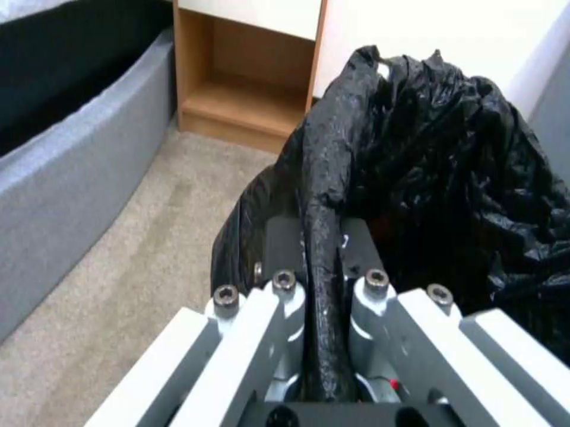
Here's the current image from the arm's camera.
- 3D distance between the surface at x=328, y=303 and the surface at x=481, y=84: 17.3 centimetres
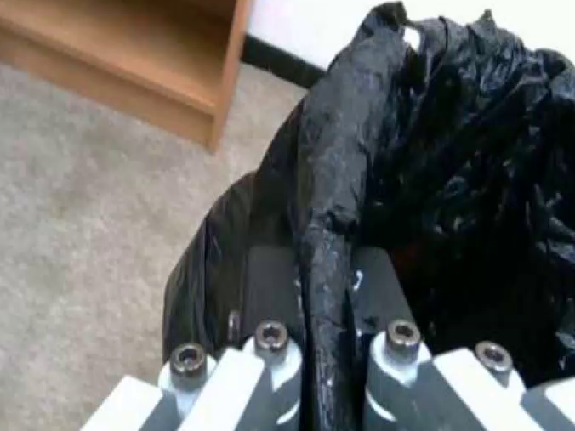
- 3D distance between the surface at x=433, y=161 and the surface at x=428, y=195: 1.6 centimetres
